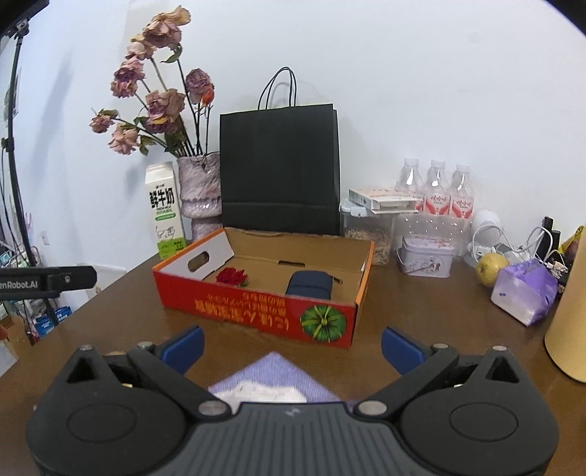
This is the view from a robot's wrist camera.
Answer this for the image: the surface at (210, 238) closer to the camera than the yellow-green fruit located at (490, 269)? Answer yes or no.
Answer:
No
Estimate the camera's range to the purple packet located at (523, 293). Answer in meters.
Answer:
Roughly 0.324 m from the viewpoint.
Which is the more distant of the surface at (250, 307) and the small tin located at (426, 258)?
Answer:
The small tin located at (426, 258), I'd say.
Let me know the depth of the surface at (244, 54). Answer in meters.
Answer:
About 0.515 m.
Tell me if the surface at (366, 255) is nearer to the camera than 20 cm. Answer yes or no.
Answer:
No
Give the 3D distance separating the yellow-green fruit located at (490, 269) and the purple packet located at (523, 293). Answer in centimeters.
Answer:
Just about 9.4 cm.
